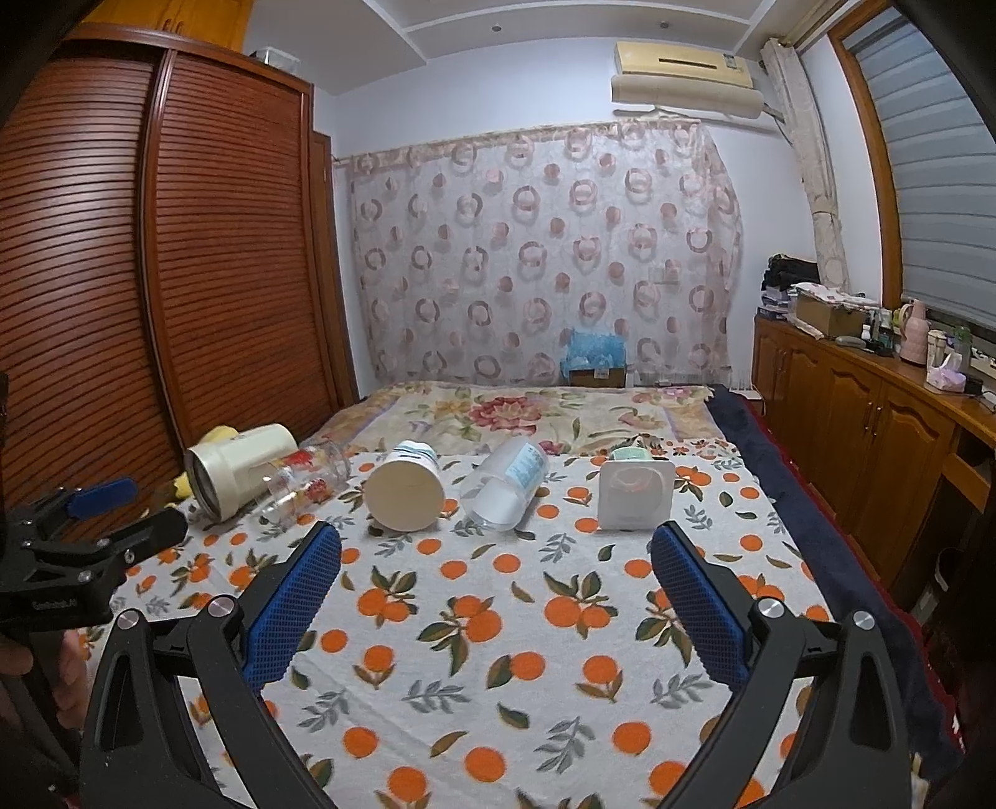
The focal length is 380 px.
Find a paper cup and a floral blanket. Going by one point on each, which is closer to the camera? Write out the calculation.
Paper cup: at (403, 493), depth ≈ 32.2 cm
Floral blanket: at (458, 419), depth ≈ 131.4 cm
Depths: 32.2 < 131.4
Closer: paper cup
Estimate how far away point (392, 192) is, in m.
1.981
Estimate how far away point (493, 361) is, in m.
2.264
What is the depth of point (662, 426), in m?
1.124
